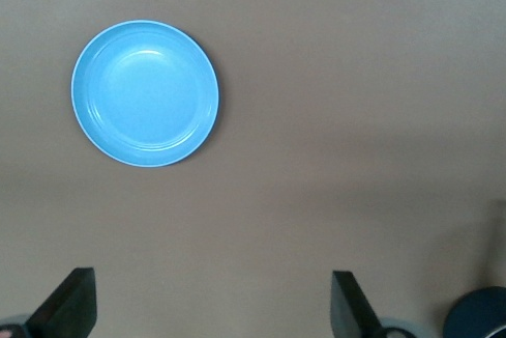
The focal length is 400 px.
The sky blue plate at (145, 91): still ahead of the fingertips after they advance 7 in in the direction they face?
Yes
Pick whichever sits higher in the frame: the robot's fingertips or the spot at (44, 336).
In the frame, the robot's fingertips appear higher than the spot at (44, 336).
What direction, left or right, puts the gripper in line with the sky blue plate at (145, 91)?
Left, judging by the image.
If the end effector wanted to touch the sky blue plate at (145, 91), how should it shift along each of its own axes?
Move the gripper 4.8 in left, 2.9 in up and 15.8 in forward.
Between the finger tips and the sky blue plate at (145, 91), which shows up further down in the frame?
The finger tips are further down in the frame.
